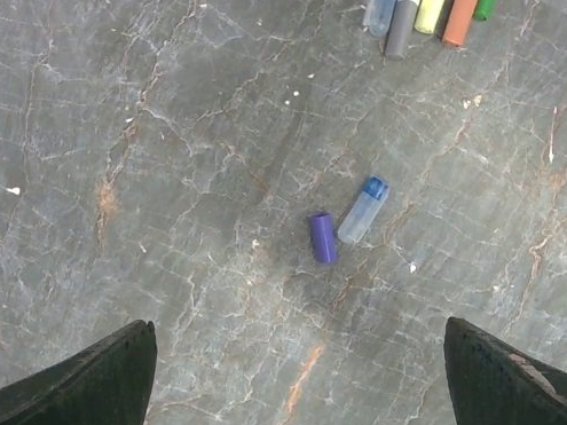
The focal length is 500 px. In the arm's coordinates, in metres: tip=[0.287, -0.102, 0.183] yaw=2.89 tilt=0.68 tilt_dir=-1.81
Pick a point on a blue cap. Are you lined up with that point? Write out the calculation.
Blue cap: pixel (322, 223)
Spot straight below the gripper: (302, 241)
Gap right in the image ~ 0.013 m
Gap up in the image ~ 0.011 m
Image right, in the arm's axes = (cos(yaw), sin(yaw)) = (cos(2.89), sin(2.89)) = (-0.969, 0.249)
Image up, in the arm's axes = (-sin(yaw), cos(yaw)) = (-0.249, -0.969)
Move = gap right * image right + gap up * image up = 0.013 * (-0.969, 0.249) + 0.011 * (-0.249, -0.969) = (-0.015, -0.007) m
Goal = tip + move = (0.287, -0.102) + (-0.015, -0.007) = (0.272, -0.109) m
Distance to move = sqrt((-0.015)**2 + (-0.007)**2) = 0.017 m
Lined up (within 0.02 m)? 0.017 < 0.02, so yes
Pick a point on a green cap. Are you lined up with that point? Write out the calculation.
Green cap: pixel (483, 13)
Spot straight below the gripper: (302, 241)
Gap right in the image ~ 0.105 m
Gap up in the image ~ 0.132 m
Image right, in the arm's axes = (cos(yaw), sin(yaw)) = (cos(2.89), sin(2.89)) = (-0.969, 0.249)
Image up, in the arm's axes = (-sin(yaw), cos(yaw)) = (-0.249, -0.969)
Move = gap right * image right + gap up * image up = 0.105 * (-0.969, 0.249) + 0.132 * (-0.249, -0.969) = (-0.135, -0.102) m
Goal = tip + move = (0.287, -0.102) + (-0.135, -0.102) = (0.152, -0.204) m
Distance to move = sqrt((-0.135)**2 + (-0.102)**2) = 0.169 m
Lined up (within 0.02 m)? 0.169 >= 0.02, so no
